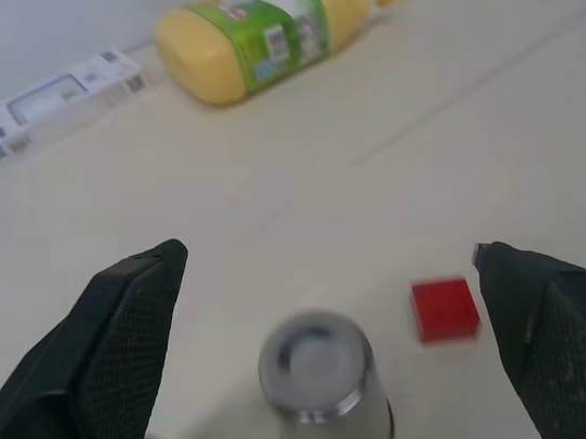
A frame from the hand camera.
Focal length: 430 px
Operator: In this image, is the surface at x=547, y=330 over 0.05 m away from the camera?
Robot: yes
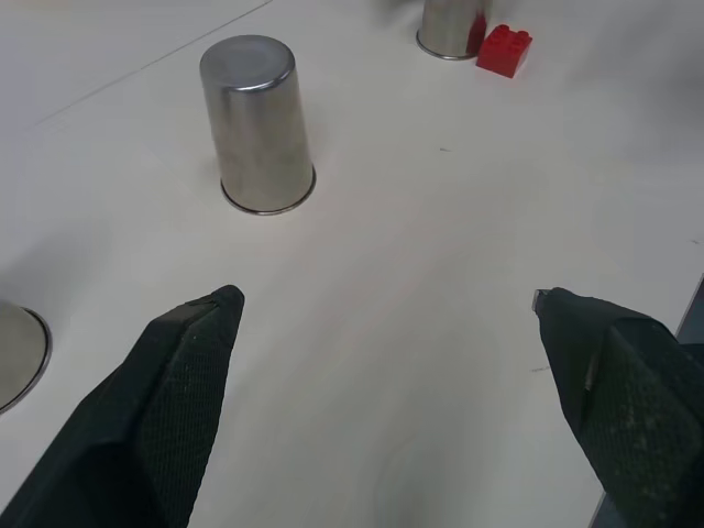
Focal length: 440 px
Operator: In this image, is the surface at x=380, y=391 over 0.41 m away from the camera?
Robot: no
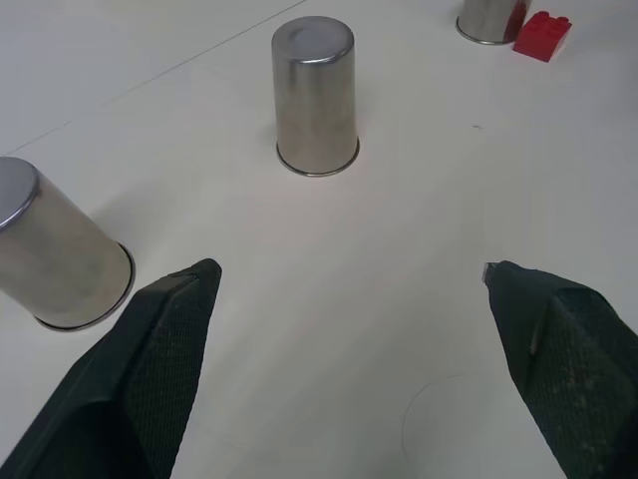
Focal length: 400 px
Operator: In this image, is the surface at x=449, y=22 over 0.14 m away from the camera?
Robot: yes
